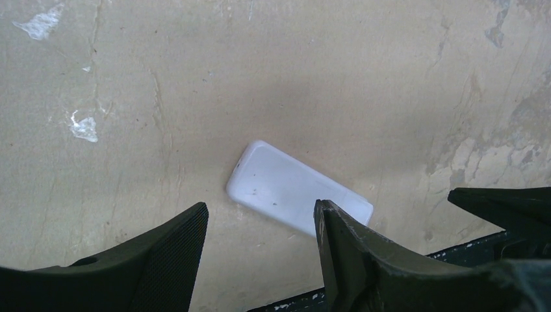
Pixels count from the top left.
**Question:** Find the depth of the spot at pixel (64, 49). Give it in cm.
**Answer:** Roughly 18.5 centimeters

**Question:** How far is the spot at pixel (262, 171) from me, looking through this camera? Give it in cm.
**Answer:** Roughly 22.5 centimeters

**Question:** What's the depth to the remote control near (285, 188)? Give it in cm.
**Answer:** Roughly 23.4 centimeters

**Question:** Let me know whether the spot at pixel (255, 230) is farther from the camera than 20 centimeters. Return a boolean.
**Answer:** True

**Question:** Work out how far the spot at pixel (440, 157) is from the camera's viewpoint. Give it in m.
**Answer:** Roughly 0.312 meters

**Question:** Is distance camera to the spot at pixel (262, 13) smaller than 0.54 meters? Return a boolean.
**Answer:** True

